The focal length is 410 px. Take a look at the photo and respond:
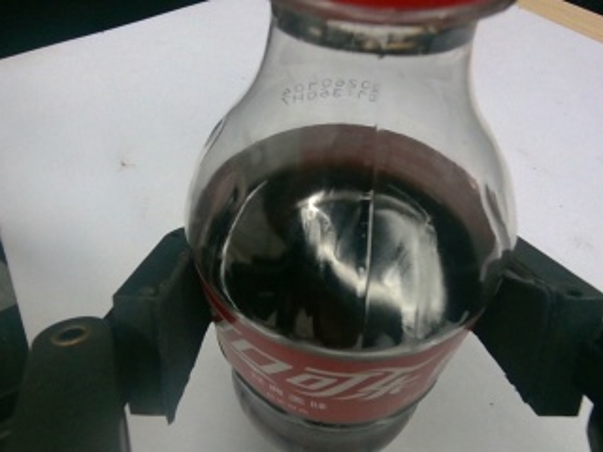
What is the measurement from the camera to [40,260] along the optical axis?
23.3 centimetres

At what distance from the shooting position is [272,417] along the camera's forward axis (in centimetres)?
9.7

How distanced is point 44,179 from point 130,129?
69 millimetres

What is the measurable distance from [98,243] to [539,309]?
0.232m

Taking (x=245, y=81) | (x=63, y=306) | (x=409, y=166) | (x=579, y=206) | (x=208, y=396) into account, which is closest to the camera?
(x=409, y=166)

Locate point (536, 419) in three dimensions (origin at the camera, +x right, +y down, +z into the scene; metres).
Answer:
(0.100, 0.082, 0.173)

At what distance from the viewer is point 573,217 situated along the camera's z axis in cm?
23.9

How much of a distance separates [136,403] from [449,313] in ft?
0.186

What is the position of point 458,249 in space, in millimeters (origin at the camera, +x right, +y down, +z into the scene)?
(27, 4, 69)

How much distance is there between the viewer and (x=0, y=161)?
287 mm

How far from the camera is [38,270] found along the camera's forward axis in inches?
9.03

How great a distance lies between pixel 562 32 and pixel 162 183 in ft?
1.232

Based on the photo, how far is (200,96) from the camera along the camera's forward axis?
32.6 centimetres

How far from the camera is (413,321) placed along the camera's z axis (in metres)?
0.068

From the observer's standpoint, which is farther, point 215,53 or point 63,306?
point 215,53

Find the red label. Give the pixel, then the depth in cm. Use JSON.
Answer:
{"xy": [325, 371], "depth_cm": 7.2}

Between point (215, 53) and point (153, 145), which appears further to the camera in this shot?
point (215, 53)

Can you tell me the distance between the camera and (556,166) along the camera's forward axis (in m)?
0.266
